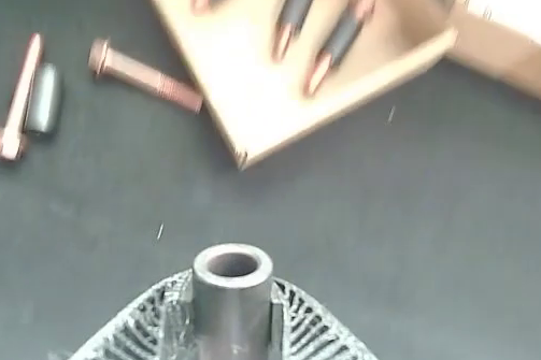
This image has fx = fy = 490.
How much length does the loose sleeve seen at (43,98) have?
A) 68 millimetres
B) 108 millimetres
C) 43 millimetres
C

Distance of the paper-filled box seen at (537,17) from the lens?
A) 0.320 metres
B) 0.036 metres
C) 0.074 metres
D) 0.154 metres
A

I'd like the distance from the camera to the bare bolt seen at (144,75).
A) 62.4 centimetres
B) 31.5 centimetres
B

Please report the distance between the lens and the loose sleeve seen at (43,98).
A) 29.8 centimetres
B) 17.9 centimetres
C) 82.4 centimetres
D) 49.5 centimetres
A

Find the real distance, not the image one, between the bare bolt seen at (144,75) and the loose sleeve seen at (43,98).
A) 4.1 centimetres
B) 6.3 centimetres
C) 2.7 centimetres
B

